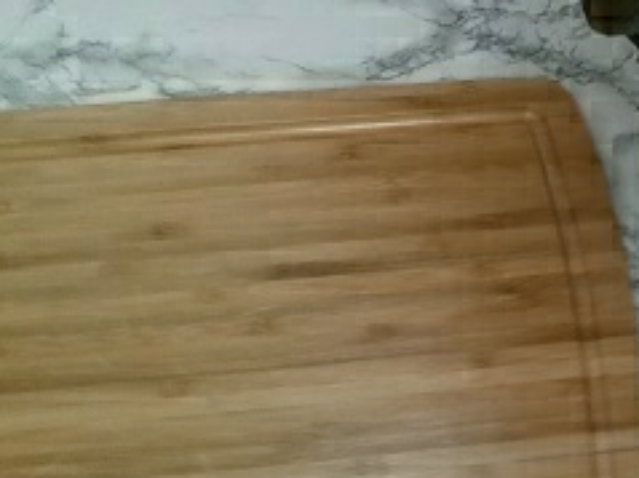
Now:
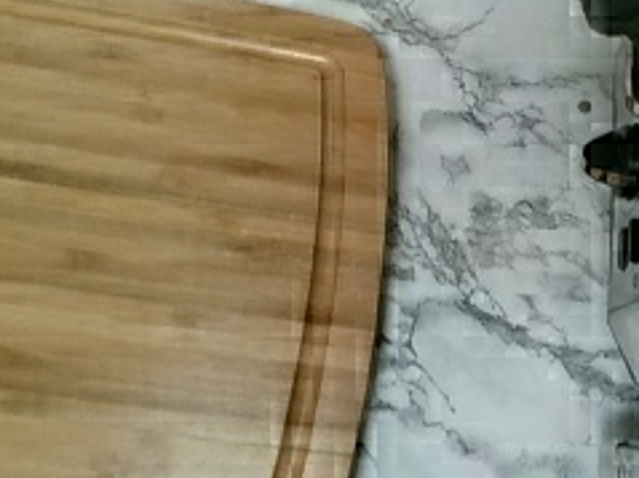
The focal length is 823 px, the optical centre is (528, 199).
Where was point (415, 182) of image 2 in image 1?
[624, 201]
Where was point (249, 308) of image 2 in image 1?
[528, 340]
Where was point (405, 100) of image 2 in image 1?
[594, 132]
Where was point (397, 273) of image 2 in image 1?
[632, 284]
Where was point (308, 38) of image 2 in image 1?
[506, 100]
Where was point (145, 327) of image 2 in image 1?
[448, 376]
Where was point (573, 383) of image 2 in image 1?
out of view
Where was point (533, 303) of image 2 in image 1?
out of view
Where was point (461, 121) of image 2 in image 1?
out of view
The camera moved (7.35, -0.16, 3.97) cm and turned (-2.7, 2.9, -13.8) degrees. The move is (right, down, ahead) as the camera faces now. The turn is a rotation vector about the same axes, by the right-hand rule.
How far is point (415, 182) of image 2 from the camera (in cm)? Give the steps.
In image 1: (624, 201)
Lens distortion: small
Corrected for the turn = (624, 201) rotated by (2.7, -2.9, 13.8) degrees = (584, 180)
Shift in x = 584 - 415 = 169 px
Pixels from centre = 584 - 528 = 56 px
Depth = (focal length * move right - pixels from centre * move ahead) / shift = (823 * 7.35 - 56 * 3.97) / 169 = (6049.05 - 222.32) / 169 = 5826.73 / 169 = 34.5 cm
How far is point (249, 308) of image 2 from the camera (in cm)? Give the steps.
In image 1: (528, 340)
Lens distortion: small
Corrected for the turn = (528, 340) rotated by (2.7, -2.9, 13.8) degrees = (458, 292)
Shift in x = 458 - 249 = 209 px
Pixels from centre = 458 - 528 = -70 px
Depth = (focal length * move right - pixels from centre * move ahead) / shift = (823 * 7.35 - (-70) * 3.97) / 209 = (6049.05 - (-277.9)) / 209 = 6326.95 / 209 = 30.3 cm
